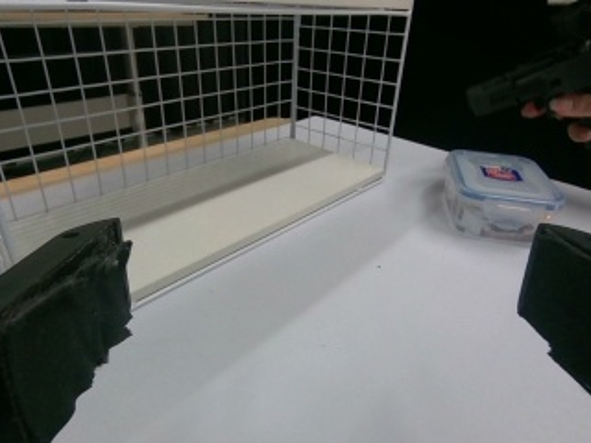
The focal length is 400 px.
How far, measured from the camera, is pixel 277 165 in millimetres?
489

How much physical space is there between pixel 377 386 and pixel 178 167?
13.57 inches

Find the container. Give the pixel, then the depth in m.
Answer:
[501, 192], 0.361 m

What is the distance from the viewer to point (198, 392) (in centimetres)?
22.2

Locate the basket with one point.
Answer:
(172, 139)

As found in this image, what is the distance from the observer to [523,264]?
13.95 inches

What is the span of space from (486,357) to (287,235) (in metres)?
0.190

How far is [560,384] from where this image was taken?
24.3 centimetres

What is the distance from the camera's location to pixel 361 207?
43.4 cm

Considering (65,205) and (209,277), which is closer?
(209,277)

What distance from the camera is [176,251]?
0.316 meters

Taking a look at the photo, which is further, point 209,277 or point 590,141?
point 590,141

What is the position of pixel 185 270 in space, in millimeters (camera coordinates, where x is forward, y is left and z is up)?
(303, 84, -37)

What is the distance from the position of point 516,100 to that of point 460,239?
0.514 ft

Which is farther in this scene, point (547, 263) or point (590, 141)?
point (590, 141)

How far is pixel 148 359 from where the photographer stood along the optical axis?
240 mm

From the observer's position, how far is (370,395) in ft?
0.748

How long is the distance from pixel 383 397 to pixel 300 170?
0.300 metres

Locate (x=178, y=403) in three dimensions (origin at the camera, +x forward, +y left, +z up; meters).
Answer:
(0.215, 0.064, -0.099)
